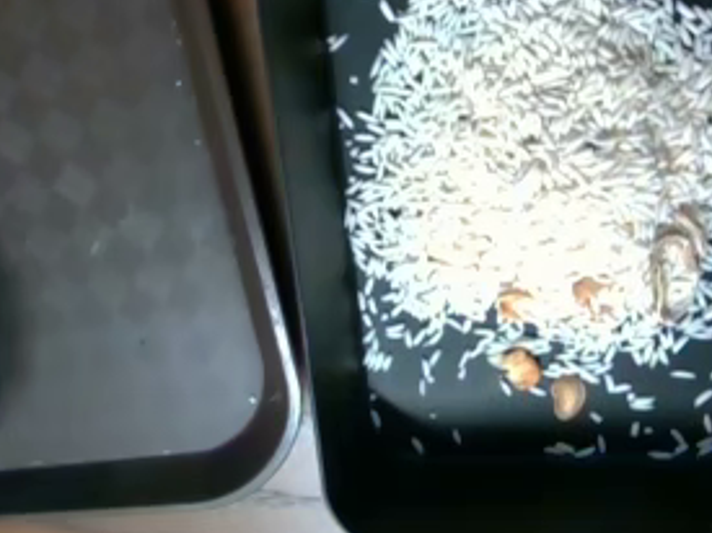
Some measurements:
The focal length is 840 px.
From where the picture was taken, the point at <692, 329> is about 256 mm away.
The camera's distance to the point at <539, 265> comes out to 253 mm.
Seen from the camera, the point at <480, 371> lies at a depth of 270 mm.
The point at <511, 443> appears at a camera distance of 278 mm.
Along the camera's viewing axis, the point at <37, 278> is 277 mm out.
Measured from the camera, the point at <68, 210> is 267 mm away.
